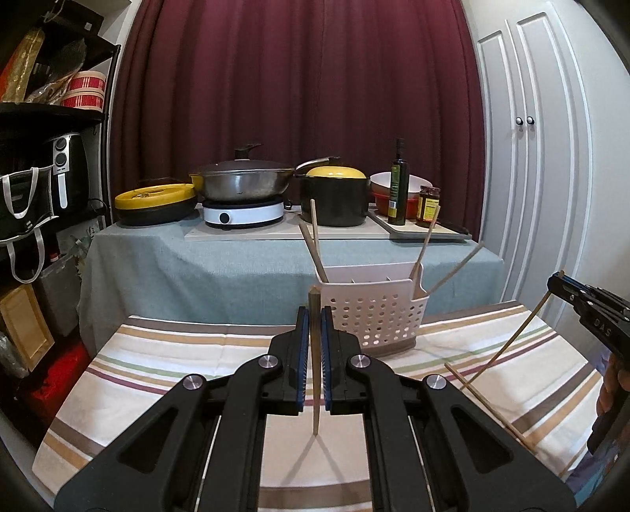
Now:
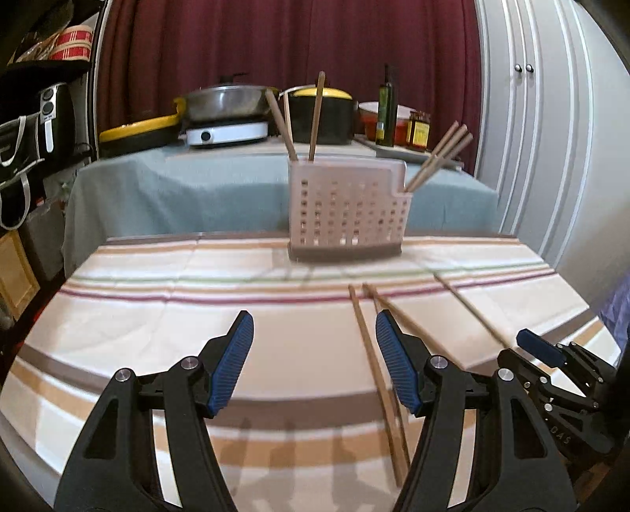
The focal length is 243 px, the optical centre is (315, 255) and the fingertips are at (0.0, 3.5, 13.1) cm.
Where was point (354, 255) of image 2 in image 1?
[375, 351]
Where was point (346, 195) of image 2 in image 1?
[370, 308]
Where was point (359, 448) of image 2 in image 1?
out of view
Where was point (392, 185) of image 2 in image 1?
[410, 294]
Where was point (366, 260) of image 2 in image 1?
[386, 356]
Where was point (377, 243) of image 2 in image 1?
[396, 341]
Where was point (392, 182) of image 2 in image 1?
[410, 291]
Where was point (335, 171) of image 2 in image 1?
[360, 288]
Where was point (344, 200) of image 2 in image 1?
[368, 312]
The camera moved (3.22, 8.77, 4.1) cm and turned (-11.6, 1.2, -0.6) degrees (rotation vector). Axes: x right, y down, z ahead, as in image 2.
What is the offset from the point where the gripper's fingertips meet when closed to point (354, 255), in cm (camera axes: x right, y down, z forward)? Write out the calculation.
In image 1: (375, 351)
Lens distortion: too large to triangulate
Depth ≈ 37.2 cm
Right of the camera = (x - centre x) × depth / focal length = (354 - 315) × 37.2 / 243 = 6.0 cm
Down from the camera = (y - centre y) × depth / focal length = (255 - 255) × 37.2 / 243 = 0.0 cm
Offset = (right, down, depth) - fingertips = (6.0, 0.0, 37.2) - (0.0, 3.5, 13.1) = (6.0, -3.5, 24.1) cm
Between the fingers? no
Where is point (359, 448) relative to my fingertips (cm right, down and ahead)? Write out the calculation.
In image 1: out of view, so can't triangulate
Depth ≈ 14.2 cm
Right of the camera ≈ 3.4 cm
Down from the camera ≈ 15.0 cm
Offset = (right, down, depth) - fingertips = (3.4, 15.0, 14.2) - (0.0, 3.5, 13.1) = (3.4, 11.5, 1.1) cm
Between the fingers? no
